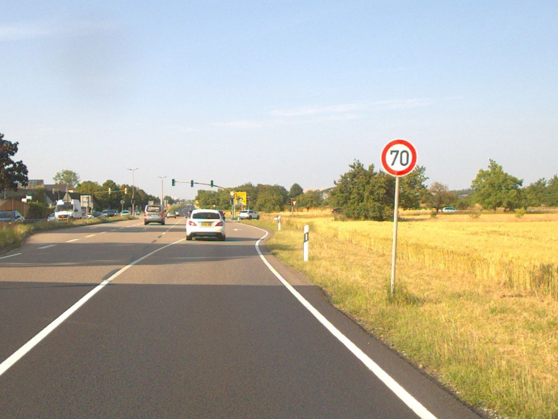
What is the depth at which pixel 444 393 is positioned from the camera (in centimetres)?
657

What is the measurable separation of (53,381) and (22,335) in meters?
2.45

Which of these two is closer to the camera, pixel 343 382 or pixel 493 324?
pixel 343 382

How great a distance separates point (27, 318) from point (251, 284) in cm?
582

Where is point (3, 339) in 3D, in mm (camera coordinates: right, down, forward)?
(-3205, 1442, 8509)

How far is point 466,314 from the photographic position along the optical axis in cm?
1095

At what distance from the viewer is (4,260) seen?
808 inches

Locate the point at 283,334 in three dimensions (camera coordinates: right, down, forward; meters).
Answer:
(0.05, 1.46, 9.23)

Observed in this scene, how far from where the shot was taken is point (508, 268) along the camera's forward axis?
55.2 feet

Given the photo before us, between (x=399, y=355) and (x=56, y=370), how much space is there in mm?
3556

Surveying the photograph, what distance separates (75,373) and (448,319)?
5.45 metres

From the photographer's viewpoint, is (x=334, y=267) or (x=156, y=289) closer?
(x=156, y=289)

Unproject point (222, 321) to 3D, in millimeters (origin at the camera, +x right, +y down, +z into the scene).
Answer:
(-773, 1461, 10262)

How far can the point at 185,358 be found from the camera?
7.62 metres

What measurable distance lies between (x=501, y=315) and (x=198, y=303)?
4614 millimetres

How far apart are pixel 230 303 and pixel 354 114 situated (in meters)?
3.57

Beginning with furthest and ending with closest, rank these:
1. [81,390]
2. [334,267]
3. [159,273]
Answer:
1. [334,267]
2. [159,273]
3. [81,390]

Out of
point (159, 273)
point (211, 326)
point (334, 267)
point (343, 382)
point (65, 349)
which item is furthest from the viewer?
point (334, 267)

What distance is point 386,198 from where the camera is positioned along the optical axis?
2773 inches

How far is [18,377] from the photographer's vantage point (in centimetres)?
659

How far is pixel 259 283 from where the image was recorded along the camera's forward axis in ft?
51.1

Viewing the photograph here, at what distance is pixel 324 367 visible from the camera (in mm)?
7426

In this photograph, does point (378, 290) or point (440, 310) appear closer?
point (440, 310)
